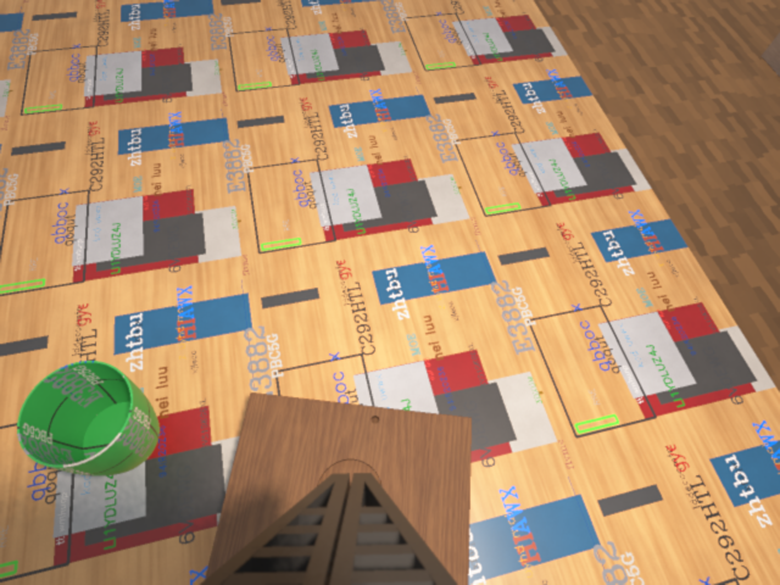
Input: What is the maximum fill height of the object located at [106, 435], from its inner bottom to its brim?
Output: 66 mm
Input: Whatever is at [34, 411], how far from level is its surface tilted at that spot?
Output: 89°
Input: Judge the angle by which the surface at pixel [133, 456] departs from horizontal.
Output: 83°
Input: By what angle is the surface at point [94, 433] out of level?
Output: 1°
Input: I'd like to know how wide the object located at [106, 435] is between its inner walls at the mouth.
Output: 63 mm
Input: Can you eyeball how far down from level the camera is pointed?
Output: 61°
